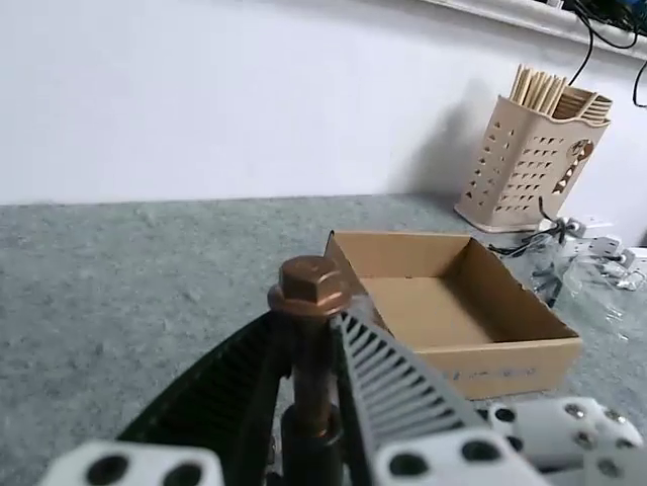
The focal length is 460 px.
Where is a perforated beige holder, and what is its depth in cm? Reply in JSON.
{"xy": [541, 152], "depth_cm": 55.9}
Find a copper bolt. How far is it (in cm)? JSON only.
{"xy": [308, 289], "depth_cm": 11.1}
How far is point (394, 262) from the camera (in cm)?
42.0
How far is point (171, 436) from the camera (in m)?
0.081
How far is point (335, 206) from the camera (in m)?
0.549
